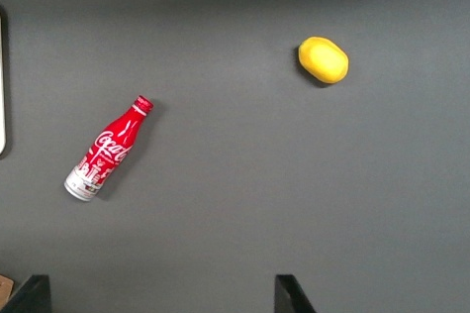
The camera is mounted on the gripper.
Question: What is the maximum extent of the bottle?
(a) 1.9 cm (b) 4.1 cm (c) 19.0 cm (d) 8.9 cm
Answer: (c) 19.0 cm

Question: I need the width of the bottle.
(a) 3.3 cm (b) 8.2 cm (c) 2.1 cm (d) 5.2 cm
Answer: (d) 5.2 cm

